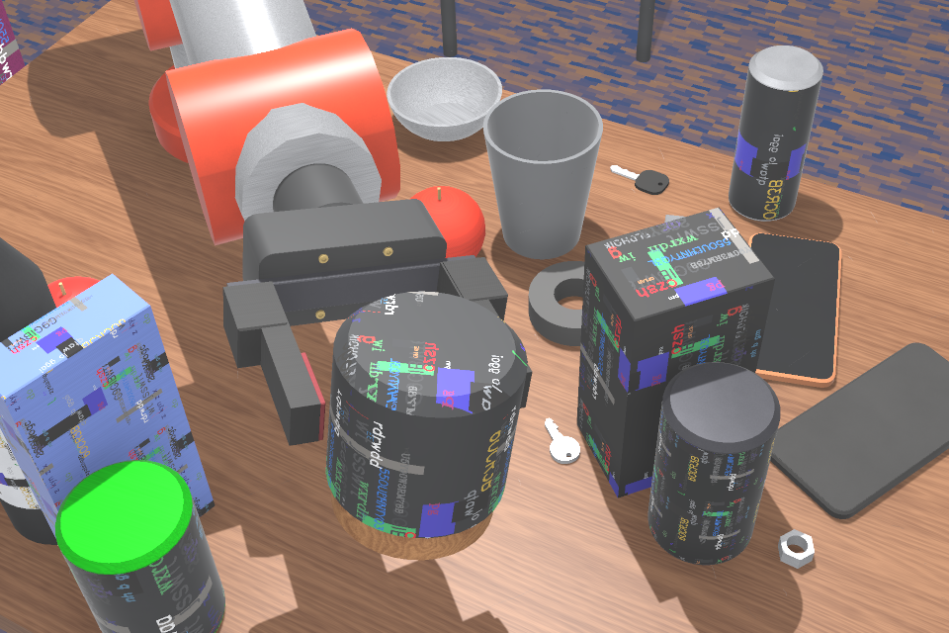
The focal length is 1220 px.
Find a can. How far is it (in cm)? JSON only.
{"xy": [140, 551], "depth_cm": 64.5}
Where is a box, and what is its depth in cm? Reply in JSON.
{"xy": [93, 397], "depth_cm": 66.2}
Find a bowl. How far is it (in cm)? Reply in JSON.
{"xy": [444, 97], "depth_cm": 108.0}
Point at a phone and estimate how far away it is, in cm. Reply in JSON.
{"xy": [800, 310], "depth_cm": 88.9}
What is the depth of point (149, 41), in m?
0.94
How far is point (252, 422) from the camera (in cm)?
84.3
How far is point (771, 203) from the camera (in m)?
0.95
